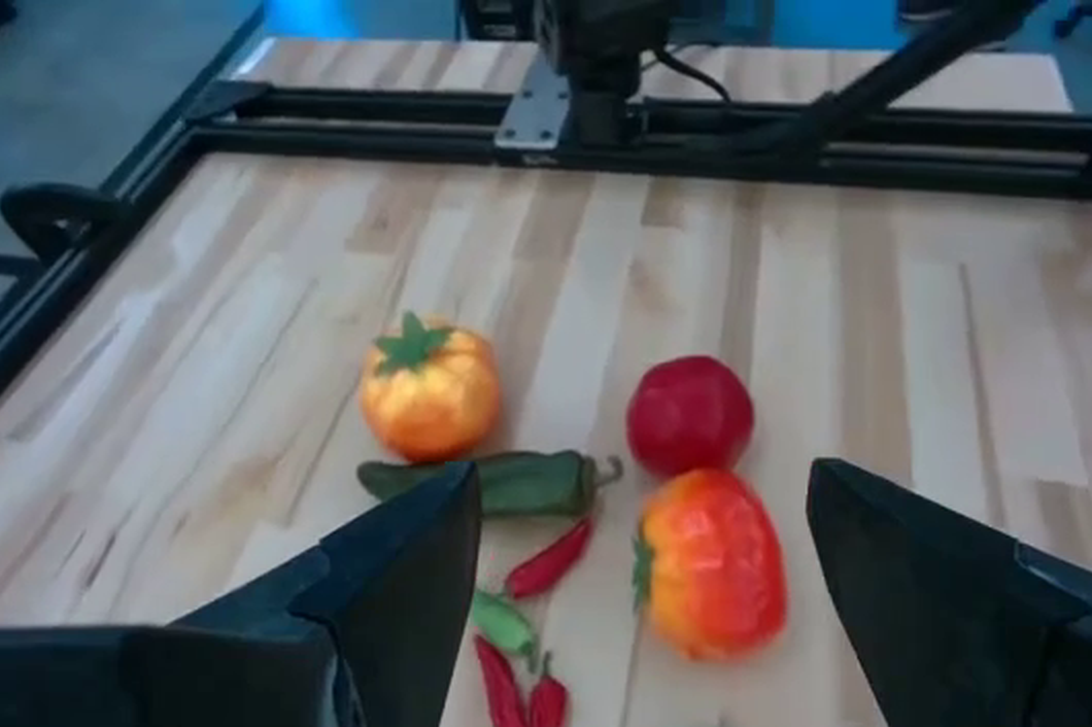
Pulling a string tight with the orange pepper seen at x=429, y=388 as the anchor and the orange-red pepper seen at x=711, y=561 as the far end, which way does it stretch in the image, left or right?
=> right
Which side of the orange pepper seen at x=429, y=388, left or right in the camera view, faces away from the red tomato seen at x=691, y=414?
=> left
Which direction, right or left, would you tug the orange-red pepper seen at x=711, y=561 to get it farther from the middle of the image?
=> right
